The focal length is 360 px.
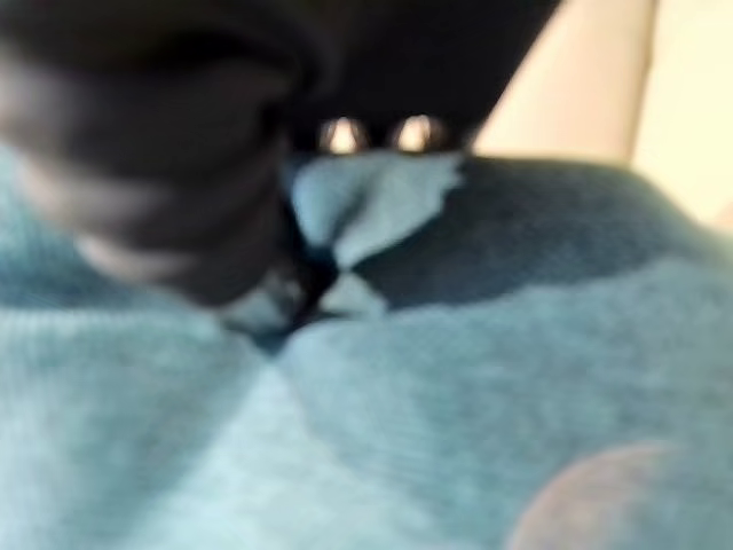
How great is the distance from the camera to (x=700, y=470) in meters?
0.07

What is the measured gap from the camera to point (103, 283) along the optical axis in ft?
0.27

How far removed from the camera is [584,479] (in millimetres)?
77

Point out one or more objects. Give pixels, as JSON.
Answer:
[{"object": "cloth", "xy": [458, 378]}]

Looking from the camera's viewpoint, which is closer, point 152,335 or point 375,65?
point 375,65

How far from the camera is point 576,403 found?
75 mm

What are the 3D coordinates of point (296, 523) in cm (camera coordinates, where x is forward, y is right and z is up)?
(7.4, -1.1, -4.7)

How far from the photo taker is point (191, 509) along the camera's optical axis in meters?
0.08

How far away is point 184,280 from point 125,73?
34 mm

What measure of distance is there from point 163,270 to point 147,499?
49 millimetres

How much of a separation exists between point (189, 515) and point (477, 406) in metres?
0.06

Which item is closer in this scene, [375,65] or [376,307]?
[375,65]

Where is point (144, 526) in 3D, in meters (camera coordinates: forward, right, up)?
(0.074, -0.042, -0.048)

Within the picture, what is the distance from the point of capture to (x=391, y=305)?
83mm

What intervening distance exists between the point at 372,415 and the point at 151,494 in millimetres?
49

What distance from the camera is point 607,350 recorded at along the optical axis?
77 millimetres

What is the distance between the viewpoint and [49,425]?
7.5cm

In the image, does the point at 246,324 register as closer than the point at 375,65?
No
